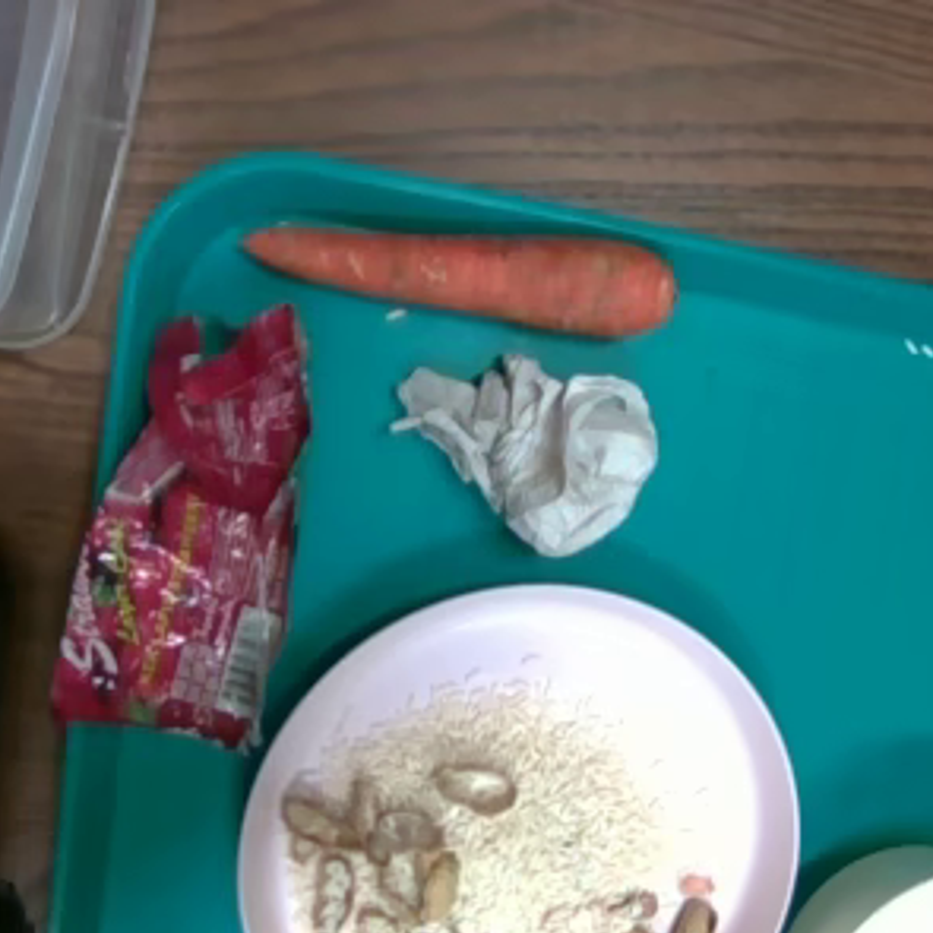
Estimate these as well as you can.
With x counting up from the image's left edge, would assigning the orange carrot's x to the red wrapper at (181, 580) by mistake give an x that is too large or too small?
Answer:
Too large
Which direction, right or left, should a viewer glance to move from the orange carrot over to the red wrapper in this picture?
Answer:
Left
